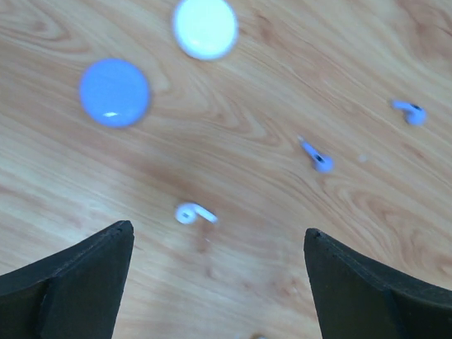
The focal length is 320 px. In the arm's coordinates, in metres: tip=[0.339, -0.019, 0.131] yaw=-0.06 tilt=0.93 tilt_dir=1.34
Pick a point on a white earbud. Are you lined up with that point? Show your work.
White earbud: pixel (185, 214)
Spot straight below the gripper: (187, 221)
Offset right in the image ≈ -0.001 m
Offset up in the image ≈ 0.005 m
Image right, in the arm's axes = (cos(yaw), sin(yaw)) = (cos(-0.06), sin(-0.06)) = (0.998, -0.060)
Image up, in the arm's axes = (-sin(yaw), cos(yaw)) = (0.060, 0.998)
Move = offset right * image right + offset up * image up = -0.001 * (0.998, -0.060) + 0.005 * (0.060, 0.998) = (-0.001, 0.005) m
Goal = tip + move = (0.339, -0.019) + (-0.001, 0.005) = (0.338, -0.014) m
Distance to move = sqrt((-0.001)^2 + 0.005^2) = 0.005 m
Lined up (within 0.02 m)? 0.005 < 0.02, so yes
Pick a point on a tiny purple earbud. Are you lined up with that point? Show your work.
Tiny purple earbud: pixel (415, 115)
Spot straight below the gripper: (187, 221)
Offset right in the image ≈ 0.207 m
Offset up in the image ≈ 0.100 m
Image right, in the arm's axes = (cos(yaw), sin(yaw)) = (cos(-0.06), sin(-0.06)) = (0.998, -0.060)
Image up, in the arm's axes = (-sin(yaw), cos(yaw)) = (0.060, 0.998)
Move = offset right * image right + offset up * image up = 0.207 * (0.998, -0.060) + 0.100 * (0.060, 0.998) = (0.213, 0.087) m
Goal = tip + move = (0.339, -0.019) + (0.213, 0.087) = (0.552, 0.068) m
Distance to move = sqrt(0.213^2 + 0.087^2) = 0.230 m
Lined up (within 0.02 m)? 0.230 >= 0.02, so no
